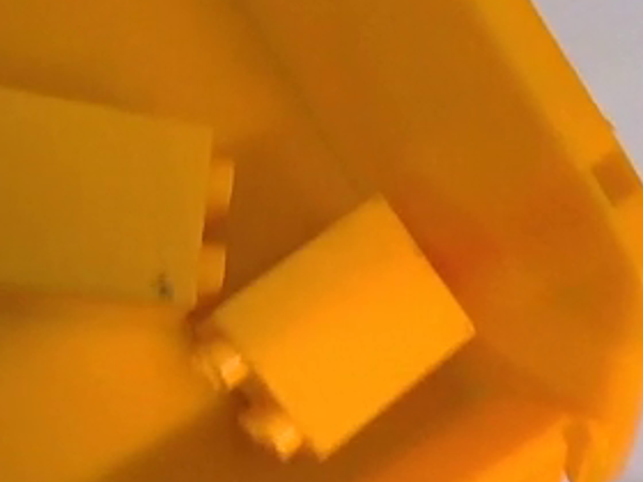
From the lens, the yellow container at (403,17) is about 152 mm away.
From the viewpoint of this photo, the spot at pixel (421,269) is 170 mm away.
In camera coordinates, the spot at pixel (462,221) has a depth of 167 mm.
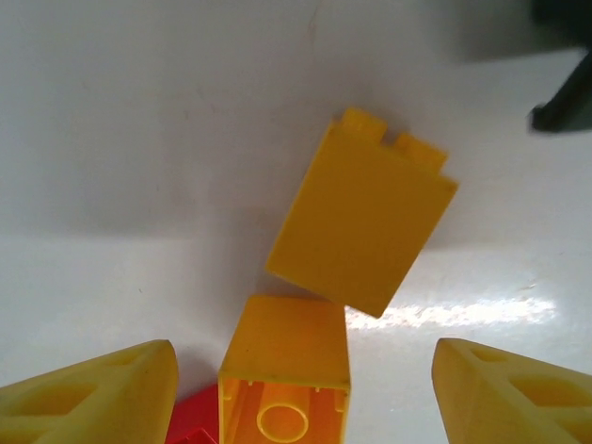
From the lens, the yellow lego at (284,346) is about 98 mm away.
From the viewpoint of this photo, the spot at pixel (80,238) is 127 mm away.
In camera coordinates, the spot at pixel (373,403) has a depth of 140 mm.
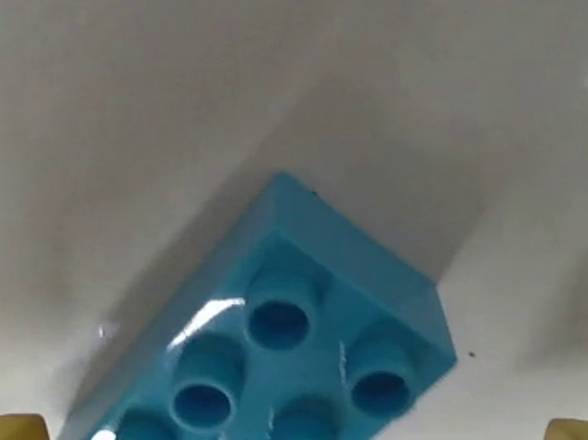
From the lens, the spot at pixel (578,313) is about 102 mm away.
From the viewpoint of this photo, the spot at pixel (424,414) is 112 mm away.
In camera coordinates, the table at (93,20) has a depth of 85 mm.
